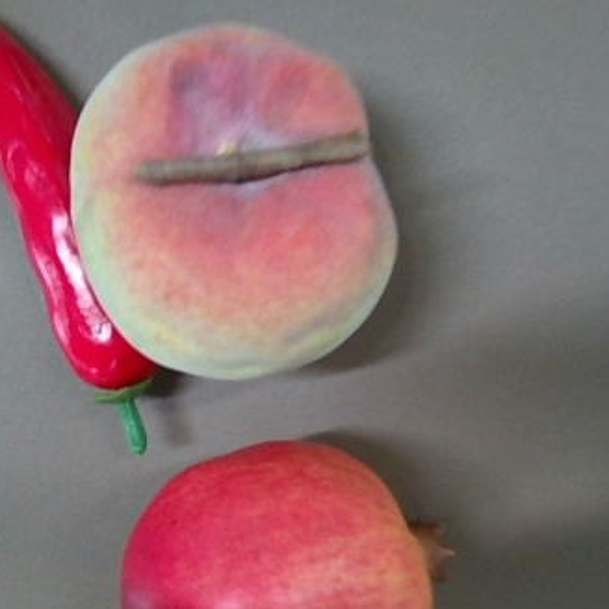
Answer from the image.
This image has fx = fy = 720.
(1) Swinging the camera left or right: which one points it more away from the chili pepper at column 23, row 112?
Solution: Right
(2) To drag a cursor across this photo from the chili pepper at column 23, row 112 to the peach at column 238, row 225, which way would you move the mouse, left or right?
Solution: Right
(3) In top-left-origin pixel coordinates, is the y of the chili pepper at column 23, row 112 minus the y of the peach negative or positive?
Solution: Negative
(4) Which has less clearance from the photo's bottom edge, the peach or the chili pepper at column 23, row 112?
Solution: The peach
